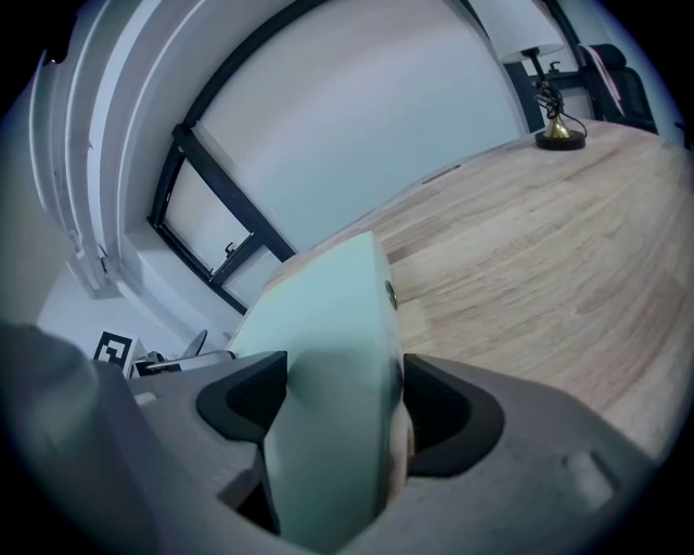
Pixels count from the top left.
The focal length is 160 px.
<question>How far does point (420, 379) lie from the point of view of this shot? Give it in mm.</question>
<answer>In this image, the depth of point (420, 379) is roughly 63 mm.</answer>
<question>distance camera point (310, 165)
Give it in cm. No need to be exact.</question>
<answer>From where the picture was taken, point (310, 165) is about 68 cm away.</answer>
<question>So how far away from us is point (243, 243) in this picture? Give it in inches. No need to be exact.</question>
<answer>Point (243, 243) is at a depth of 38 in.</answer>
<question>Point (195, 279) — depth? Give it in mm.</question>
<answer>From the lens, point (195, 279) is about 1143 mm away.</answer>
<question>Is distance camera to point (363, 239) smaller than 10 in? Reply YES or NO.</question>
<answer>YES</answer>
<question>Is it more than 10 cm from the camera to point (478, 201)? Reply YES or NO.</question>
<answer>YES</answer>
